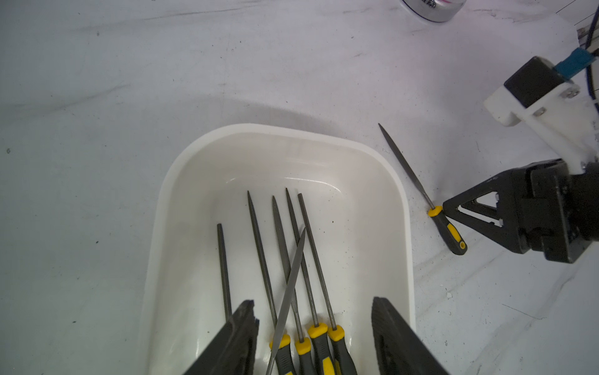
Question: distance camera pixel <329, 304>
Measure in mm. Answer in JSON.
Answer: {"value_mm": 195}

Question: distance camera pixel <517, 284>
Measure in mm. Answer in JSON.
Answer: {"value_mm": 303}

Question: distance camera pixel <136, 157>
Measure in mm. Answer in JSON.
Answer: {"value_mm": 164}

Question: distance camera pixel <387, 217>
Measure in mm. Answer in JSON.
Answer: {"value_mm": 186}

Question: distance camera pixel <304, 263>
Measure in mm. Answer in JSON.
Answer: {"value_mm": 193}

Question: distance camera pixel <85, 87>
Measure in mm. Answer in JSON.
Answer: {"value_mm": 159}

